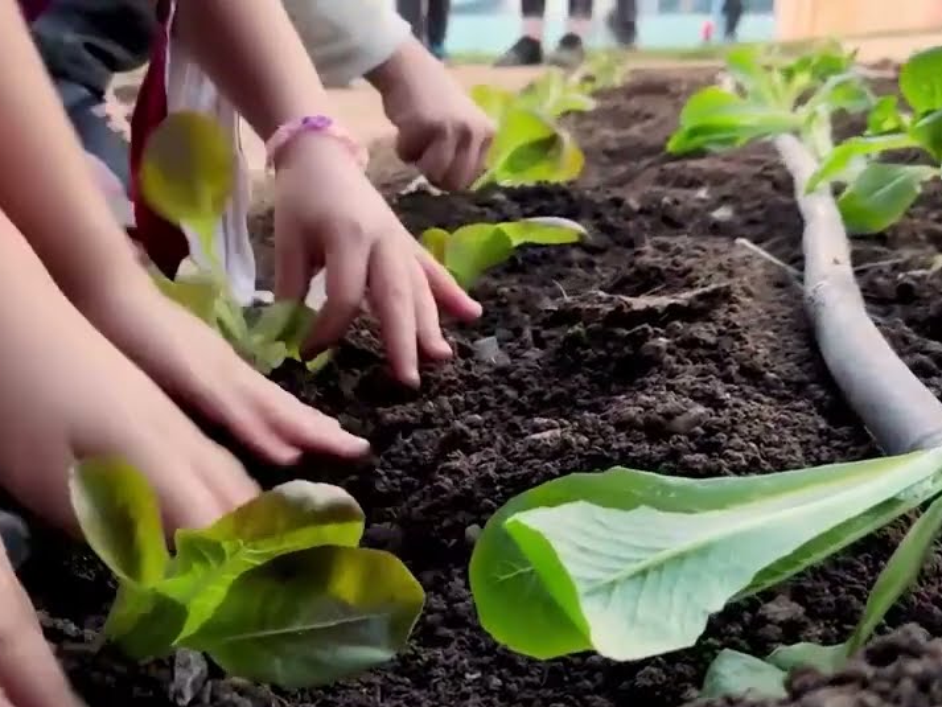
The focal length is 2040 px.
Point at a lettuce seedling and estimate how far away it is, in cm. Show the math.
Pixel: (250, 582)
Endpoints: (85, 537), (415, 621)
Apparent span = √((415 - 85)² + (621 - 537)²) = 341 px
Physical span ≈ 9.2 cm
Depth = focal length × physical span / apparent span = 2040 × 9.2 / 341 = 55.0 cm
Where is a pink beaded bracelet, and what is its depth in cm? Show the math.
Pixel: (315, 130)
Endpoints: (270, 138), (357, 139)
Apparent span = √((357 - 270)² + (139 - 138)²) = 87 px
Physical span ≈ 4.1 cm
Depth = focal length × physical span / apparent span = 2040 × 4.1 / 87 = 96.1 cm
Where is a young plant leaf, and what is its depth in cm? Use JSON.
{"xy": [678, 546], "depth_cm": 51.1}
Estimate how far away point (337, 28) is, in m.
1.348
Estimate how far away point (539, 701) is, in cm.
55.5
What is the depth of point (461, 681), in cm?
57.4
